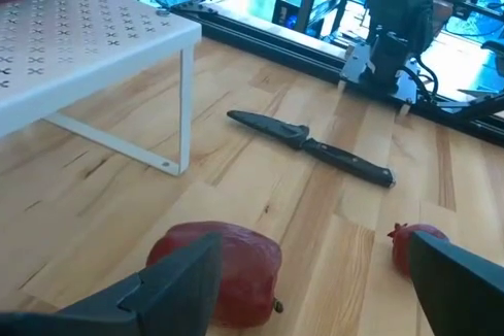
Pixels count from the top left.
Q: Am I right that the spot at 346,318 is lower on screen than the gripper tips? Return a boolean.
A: true
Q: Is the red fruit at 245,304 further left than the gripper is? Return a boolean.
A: true
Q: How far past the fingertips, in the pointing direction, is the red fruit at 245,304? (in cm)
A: approx. 6.2 centimetres
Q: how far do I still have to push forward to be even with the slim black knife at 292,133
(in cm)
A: approx. 29.0 centimetres
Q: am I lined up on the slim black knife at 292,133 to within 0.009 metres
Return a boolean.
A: false
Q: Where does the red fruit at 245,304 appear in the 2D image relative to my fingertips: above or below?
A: below
